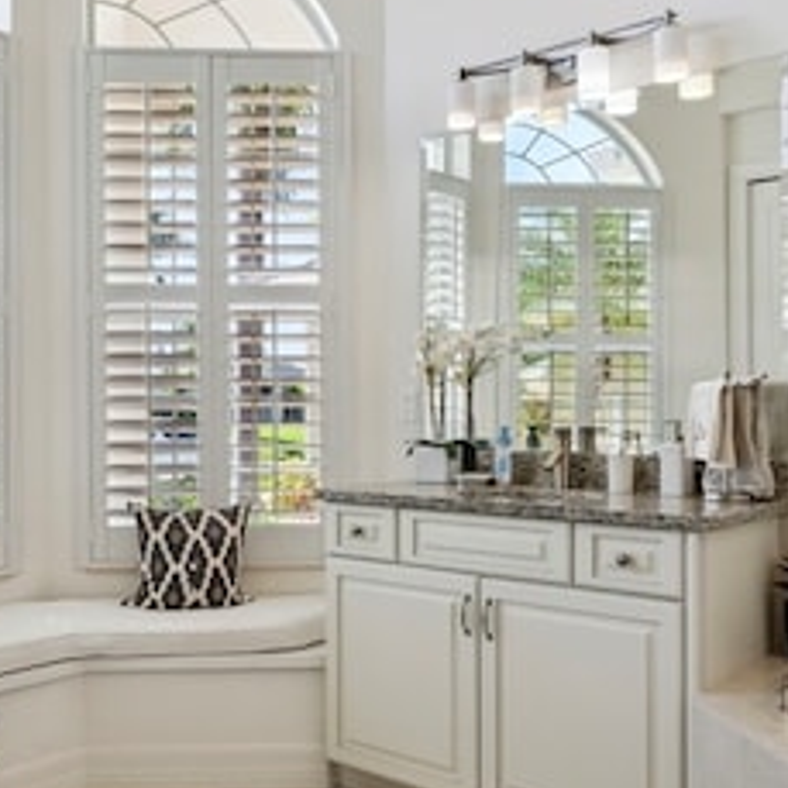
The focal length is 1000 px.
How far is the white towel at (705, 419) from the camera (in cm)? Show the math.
Opposite edges: (709, 379), (705, 463)
True span ≈ 23.1 cm
Span in pixels = sqrt((709 - 705)^2 + (463 - 379)^2) = 84 px
Distance from the camera = focal length * true span / span in pixels = 1000 * 23.1 / 84 = 275.0 cm
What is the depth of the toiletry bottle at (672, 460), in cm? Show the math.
Opposite edges: (673, 421), (675, 499)
True span ≈ 22.2 cm
Span in pixels = sqrt((675 - 673)^2 + (499 - 421)^2) = 78 px
Distance from the camera = focal length * true span / span in pixels = 1000 * 22.2 / 78 = 284.6 cm
